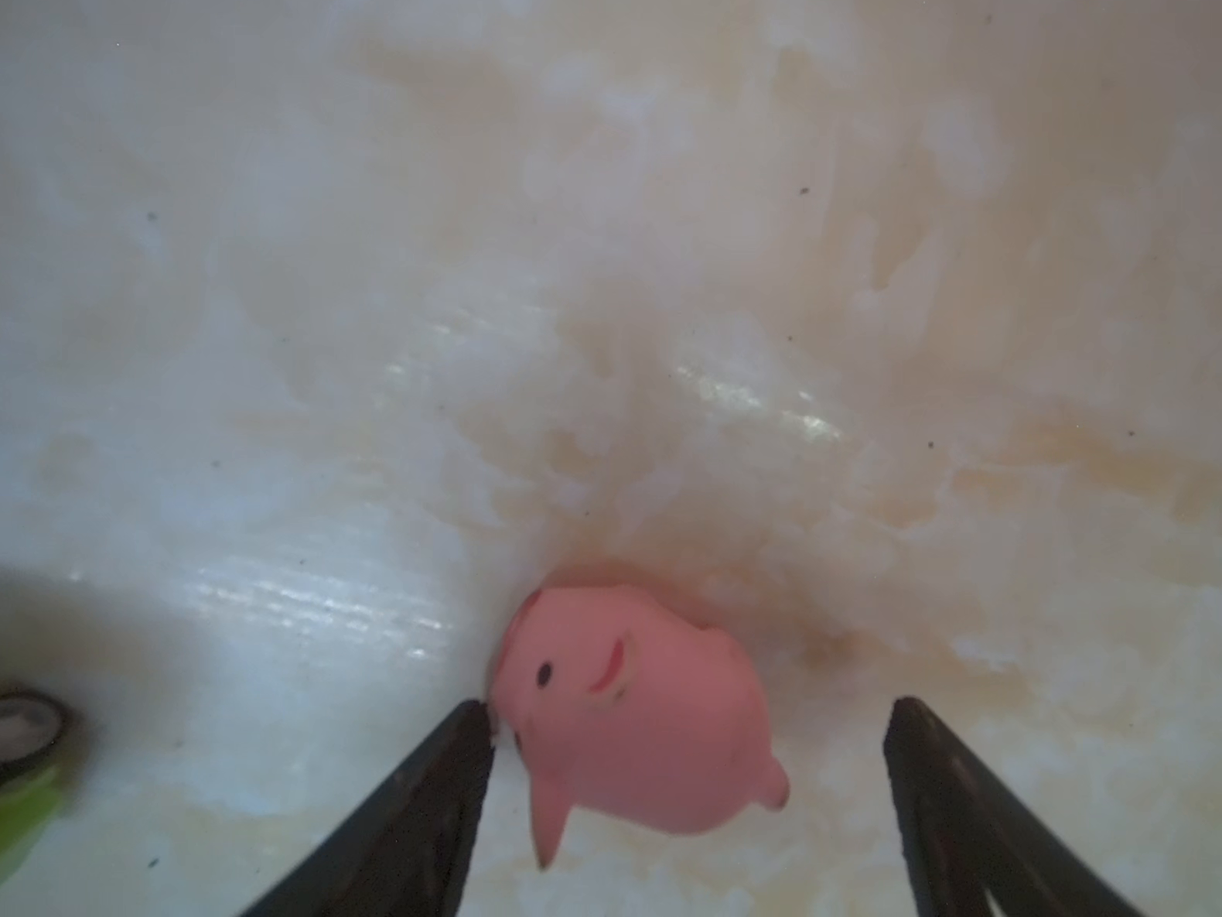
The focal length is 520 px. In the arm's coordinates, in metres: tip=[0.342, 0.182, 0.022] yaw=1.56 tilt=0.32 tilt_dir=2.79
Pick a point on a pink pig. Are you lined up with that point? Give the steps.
Pink pig: at (631, 702)
Where the gripper would land: (681, 726)
Error right in the picture: about -0.009 m
Error up in the picture: about 0.013 m
Picture right, in the arm's axes = (cos(yaw), sin(yaw)) = (cos(1.56), sin(1.56)) = (0.011, 1.000)
Picture up, in the arm's axes = (-sin(yaw), cos(yaw)) = (-1.000, 0.011)
Move = error right * picture right + error up * picture up = -0.009 * (0.011, 1.000) + 0.013 * (-1.000, 0.011) = (-0.013, -0.009) m
Goal = tip + move = (0.342, 0.182) + (-0.013, -0.009) = (0.329, 0.173) m
Length of the move = sqrt((-0.013)^2 + (-0.009)^2) = 0.016 m
Lined up (within 0.02 m)? 0.016 < 0.02, so yes
